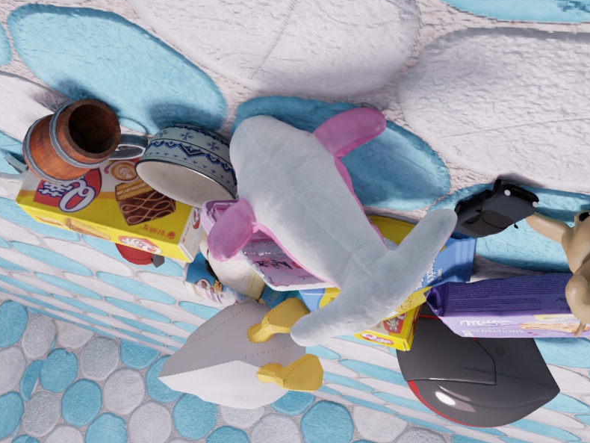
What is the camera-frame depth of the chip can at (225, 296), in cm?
114.1
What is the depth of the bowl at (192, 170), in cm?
74.5
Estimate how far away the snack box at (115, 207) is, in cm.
86.0
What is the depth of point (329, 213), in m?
0.536
